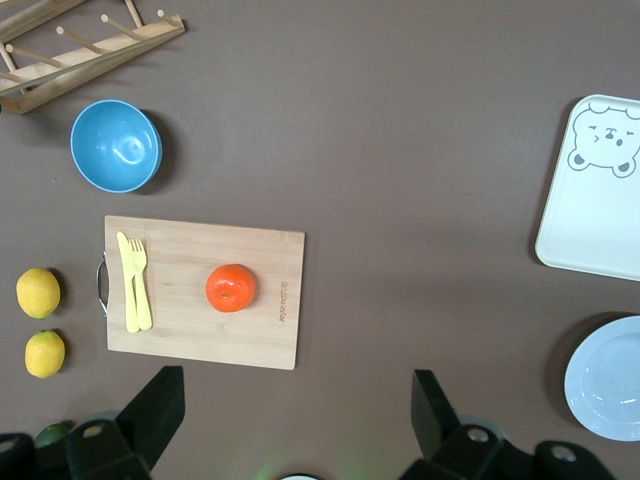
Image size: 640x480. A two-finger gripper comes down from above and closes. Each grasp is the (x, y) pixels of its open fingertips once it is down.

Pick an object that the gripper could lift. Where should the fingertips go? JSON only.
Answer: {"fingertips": [[211, 267], [253, 306]]}

